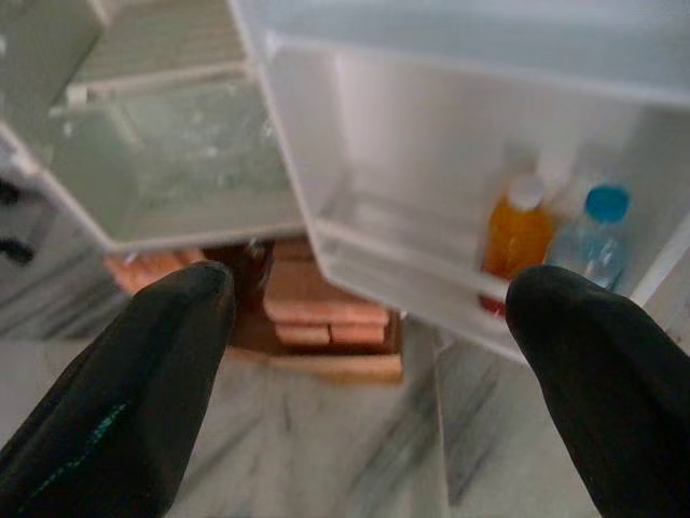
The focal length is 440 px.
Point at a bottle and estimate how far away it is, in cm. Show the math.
Position in the image: (521, 227)
Edge pixels: (490, 222), (553, 233)
Size in the image = √((553 − 490)² + (233 − 222)²) = 64 px
Actual size ≈ 5.7 cm
Depth = focal length × actual size / size in the image = 440 × 5.7 / 64 = 39.2 cm
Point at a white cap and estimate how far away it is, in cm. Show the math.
Position in the image: (525, 194)
Edge pixels: (509, 192), (543, 192)
Size in the image = 543 − 509 = 34 px
Actual size ≈ 2.9 cm
Depth = focal length × actual size / size in the image = 440 × 2.9 / 34 = 37.5 cm
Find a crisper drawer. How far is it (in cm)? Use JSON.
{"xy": [142, 126], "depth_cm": 72.9}
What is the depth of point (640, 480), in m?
0.063
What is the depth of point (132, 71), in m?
0.632
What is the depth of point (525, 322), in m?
0.094
